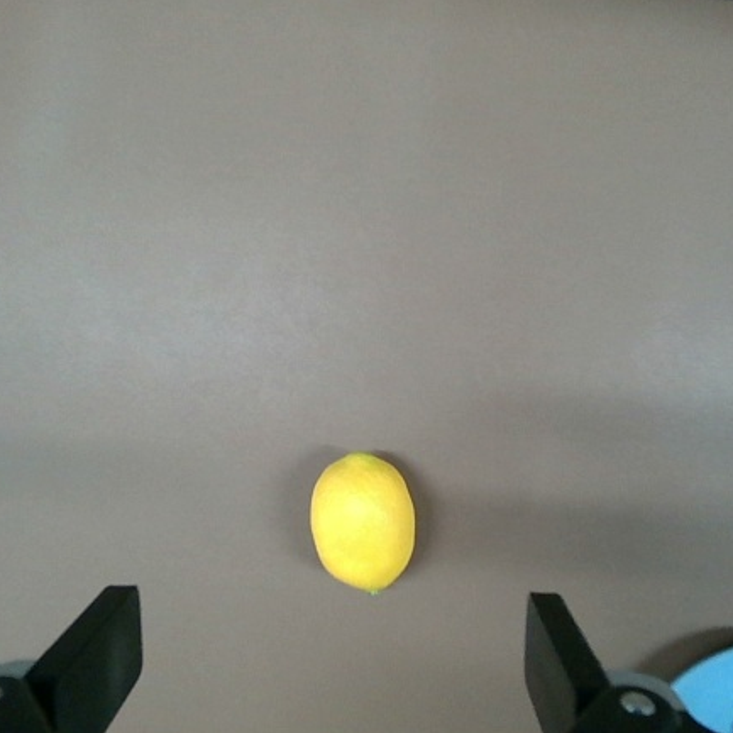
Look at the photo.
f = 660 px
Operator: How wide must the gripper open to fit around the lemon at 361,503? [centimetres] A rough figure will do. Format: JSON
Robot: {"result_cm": 6}
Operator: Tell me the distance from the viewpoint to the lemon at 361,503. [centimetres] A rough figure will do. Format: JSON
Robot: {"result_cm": 37}
